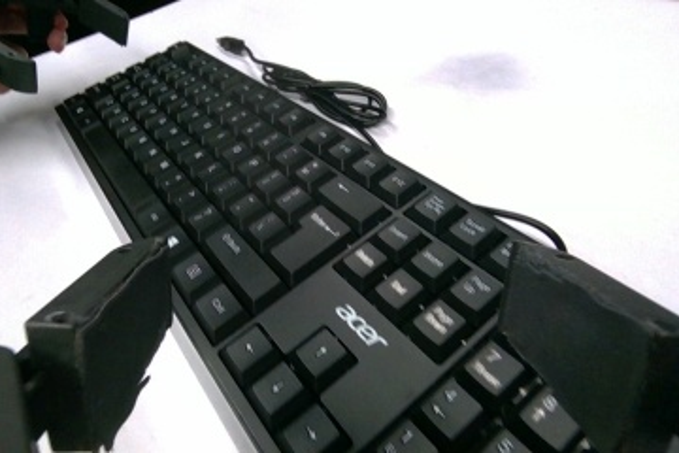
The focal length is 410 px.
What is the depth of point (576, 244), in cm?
17.0
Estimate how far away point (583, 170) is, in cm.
19.8
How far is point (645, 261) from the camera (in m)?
0.16
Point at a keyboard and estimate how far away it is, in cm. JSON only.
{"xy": [340, 261], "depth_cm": 16.9}
